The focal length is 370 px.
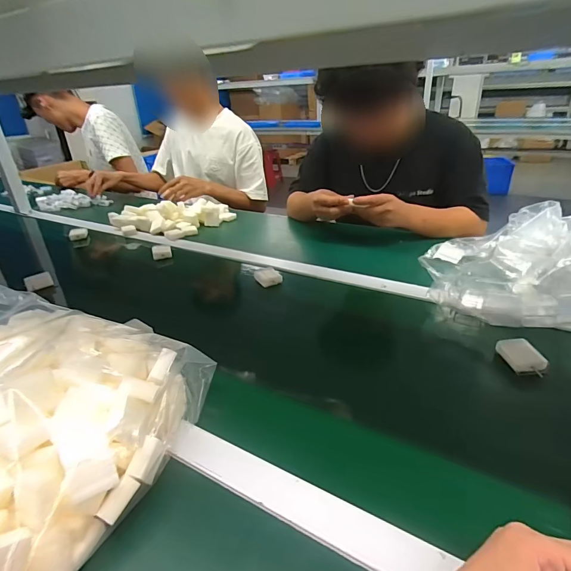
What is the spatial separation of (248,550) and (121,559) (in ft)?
0.452

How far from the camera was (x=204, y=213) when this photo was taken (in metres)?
1.038

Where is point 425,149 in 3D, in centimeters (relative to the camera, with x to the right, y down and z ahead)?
(34.1, -32.9, 90.1)

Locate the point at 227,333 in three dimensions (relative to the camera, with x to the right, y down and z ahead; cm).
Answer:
(-24.1, 20.1, 155.5)

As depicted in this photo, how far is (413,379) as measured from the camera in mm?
1033

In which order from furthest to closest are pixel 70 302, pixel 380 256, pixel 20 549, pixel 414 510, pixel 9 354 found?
1. pixel 70 302
2. pixel 380 256
3. pixel 9 354
4. pixel 414 510
5. pixel 20 549

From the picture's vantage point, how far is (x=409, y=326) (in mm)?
1057

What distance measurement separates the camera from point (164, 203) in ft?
3.418

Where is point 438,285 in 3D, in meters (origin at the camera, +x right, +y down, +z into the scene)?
(0.256, 0.000, 0.618)

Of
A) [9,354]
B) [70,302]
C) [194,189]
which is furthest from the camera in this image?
[70,302]

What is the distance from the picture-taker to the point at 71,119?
153.6 centimetres

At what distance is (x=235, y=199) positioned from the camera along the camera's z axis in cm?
123.7

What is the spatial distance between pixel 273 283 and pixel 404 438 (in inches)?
25.02

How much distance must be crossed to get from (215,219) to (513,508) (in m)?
0.900

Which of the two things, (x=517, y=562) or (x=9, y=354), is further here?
(x=9, y=354)

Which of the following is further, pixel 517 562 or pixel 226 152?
pixel 226 152

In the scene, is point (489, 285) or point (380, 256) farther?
point (380, 256)

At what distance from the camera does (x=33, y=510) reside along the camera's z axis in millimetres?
283

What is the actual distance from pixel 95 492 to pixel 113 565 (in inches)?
3.48

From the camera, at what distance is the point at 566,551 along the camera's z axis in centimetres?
23.1

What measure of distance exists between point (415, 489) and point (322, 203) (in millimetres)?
627

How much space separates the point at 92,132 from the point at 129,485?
1.483 m

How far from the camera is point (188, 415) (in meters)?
0.428
